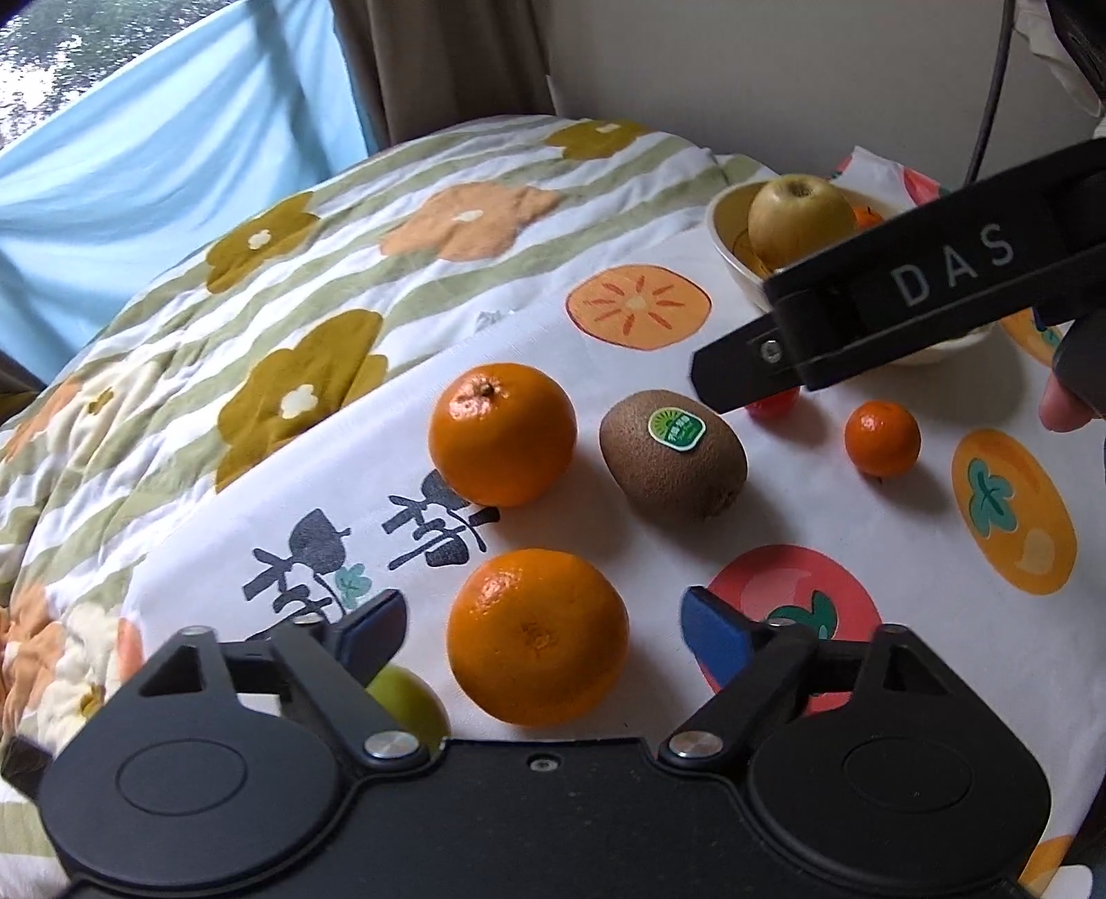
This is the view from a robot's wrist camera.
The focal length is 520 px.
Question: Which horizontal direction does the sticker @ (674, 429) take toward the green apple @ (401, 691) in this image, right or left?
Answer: left

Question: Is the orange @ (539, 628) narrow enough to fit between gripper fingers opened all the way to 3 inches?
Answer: yes

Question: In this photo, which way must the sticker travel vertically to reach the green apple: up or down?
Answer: down

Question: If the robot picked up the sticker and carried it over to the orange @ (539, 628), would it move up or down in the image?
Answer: down

